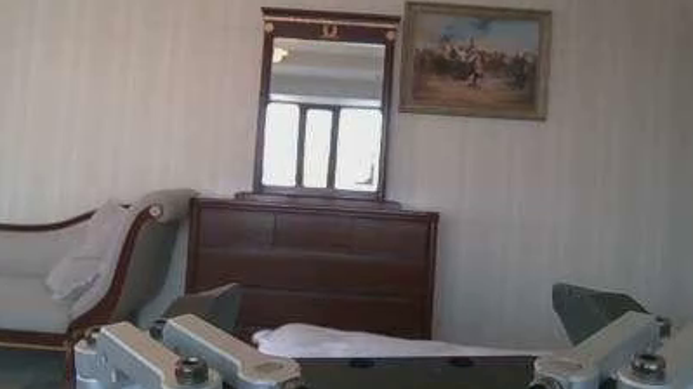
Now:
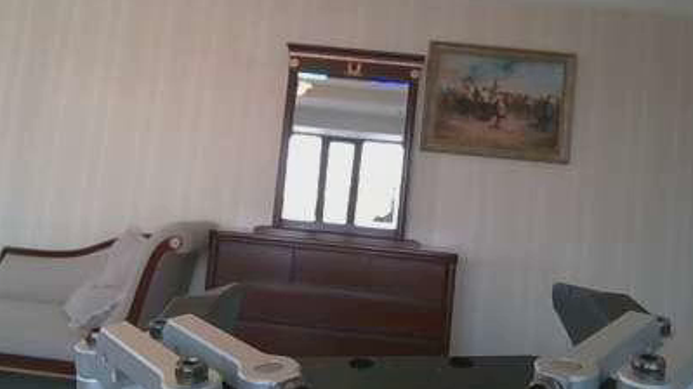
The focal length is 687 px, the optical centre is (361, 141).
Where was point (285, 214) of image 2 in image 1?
[265, 180]
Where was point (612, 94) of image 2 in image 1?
[587, 50]
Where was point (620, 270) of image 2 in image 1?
[599, 223]
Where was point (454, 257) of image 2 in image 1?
[435, 216]
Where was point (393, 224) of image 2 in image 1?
[374, 186]
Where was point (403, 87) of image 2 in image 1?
[380, 50]
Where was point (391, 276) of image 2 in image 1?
[374, 237]
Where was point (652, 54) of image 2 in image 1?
[626, 9]
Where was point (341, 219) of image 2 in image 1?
[321, 183]
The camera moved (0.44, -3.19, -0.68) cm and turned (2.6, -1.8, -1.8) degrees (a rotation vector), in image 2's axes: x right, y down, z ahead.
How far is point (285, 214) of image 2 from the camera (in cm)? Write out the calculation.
Same point in image 1: (265, 180)
Lens distortion: small
Corrected for the turn = (265, 180) rotated by (-2.6, 1.8, 1.8) degrees = (285, 208)
Shift in y = 208 - 214 = -6 px, too small to triangulate
Estimated depth ≈ 364.7 cm
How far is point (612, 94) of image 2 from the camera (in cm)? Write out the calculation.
Same point in image 1: (587, 50)
Lens distortion: small
Corrected for the turn = (587, 50) rotated by (-2.6, 1.8, 1.8) degrees = (612, 88)
Shift in y = 88 - 94 = -6 px, too small to triangulate
Estimated depth ≈ 375.8 cm
